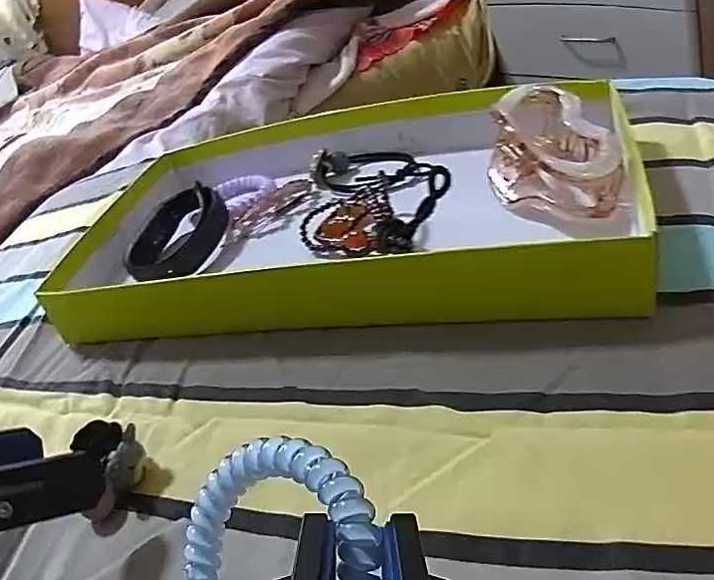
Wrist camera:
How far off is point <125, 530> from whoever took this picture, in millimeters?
About 188 mm from the camera.

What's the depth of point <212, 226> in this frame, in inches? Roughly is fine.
Its depth is about 12 in.

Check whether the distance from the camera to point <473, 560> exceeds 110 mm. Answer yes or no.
yes

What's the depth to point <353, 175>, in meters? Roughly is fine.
It's 0.34 m away.

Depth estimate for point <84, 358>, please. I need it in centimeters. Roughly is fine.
Approximately 28 cm.

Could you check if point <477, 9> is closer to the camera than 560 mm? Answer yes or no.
no

